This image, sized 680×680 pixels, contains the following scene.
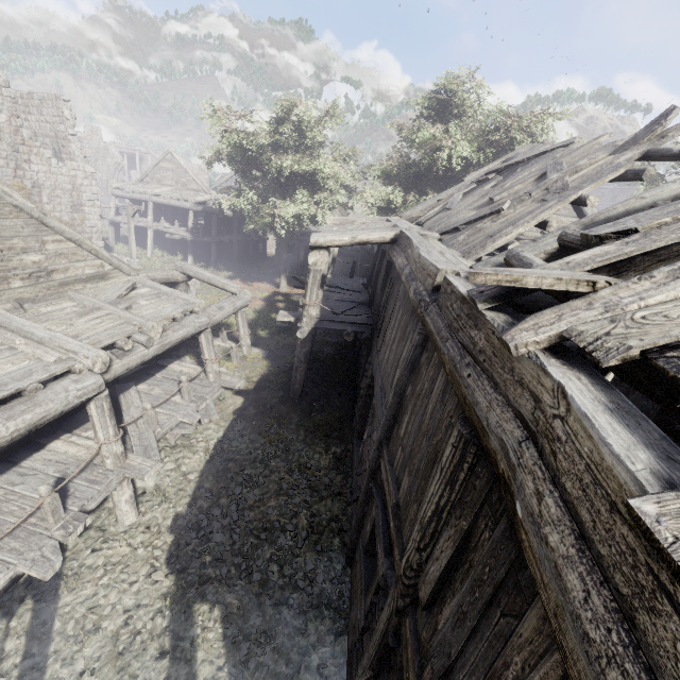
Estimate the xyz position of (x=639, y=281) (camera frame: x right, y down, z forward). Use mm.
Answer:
(2115, -417, 2404)

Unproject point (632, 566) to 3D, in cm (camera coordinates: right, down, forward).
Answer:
(113, 87, 131)

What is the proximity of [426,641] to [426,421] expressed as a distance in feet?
6.61

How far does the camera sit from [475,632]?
2309 millimetres

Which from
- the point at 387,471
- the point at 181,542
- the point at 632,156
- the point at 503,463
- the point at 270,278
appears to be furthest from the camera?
the point at 270,278

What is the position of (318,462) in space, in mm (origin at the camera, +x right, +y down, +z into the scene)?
(-647, 3646, 10102)

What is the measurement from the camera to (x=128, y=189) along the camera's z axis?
29.8 metres

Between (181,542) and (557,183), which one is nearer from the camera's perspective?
(557,183)

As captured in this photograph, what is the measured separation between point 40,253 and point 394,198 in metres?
13.9

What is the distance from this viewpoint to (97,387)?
6.61 m

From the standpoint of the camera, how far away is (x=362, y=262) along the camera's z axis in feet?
99.4

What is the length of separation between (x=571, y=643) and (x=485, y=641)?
39.9 inches

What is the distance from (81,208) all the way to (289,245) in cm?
1547

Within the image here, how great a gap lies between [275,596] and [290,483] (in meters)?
2.66

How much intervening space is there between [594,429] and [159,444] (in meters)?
10.9

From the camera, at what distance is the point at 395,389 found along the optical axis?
5.40 m

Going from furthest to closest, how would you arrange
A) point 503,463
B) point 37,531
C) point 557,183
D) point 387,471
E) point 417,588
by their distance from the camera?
point 557,183, point 37,531, point 387,471, point 417,588, point 503,463

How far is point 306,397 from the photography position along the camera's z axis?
11.6 meters

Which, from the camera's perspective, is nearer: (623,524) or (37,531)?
(623,524)

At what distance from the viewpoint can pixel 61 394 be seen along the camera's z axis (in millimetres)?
6020

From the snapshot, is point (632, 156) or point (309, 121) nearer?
point (632, 156)

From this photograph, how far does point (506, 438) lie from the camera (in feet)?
7.47

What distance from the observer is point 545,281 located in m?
2.68
